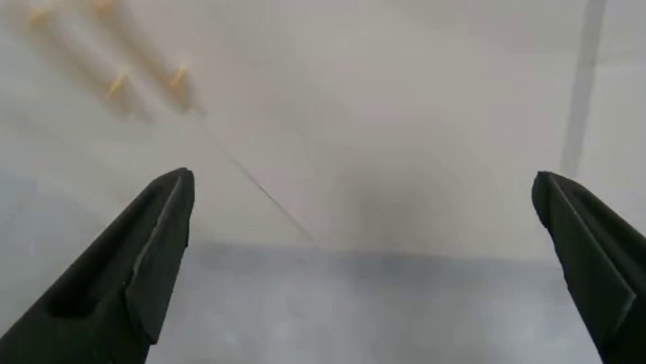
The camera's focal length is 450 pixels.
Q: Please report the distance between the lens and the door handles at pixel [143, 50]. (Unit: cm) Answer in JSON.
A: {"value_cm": 42.5}
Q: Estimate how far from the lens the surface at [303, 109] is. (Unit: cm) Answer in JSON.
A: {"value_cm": 45.6}
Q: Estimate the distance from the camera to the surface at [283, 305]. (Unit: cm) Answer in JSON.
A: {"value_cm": 94.8}
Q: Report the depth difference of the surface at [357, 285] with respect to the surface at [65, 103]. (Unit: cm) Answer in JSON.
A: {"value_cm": 36.1}
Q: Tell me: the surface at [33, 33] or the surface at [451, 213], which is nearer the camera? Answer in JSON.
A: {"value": "surface at [33, 33]"}
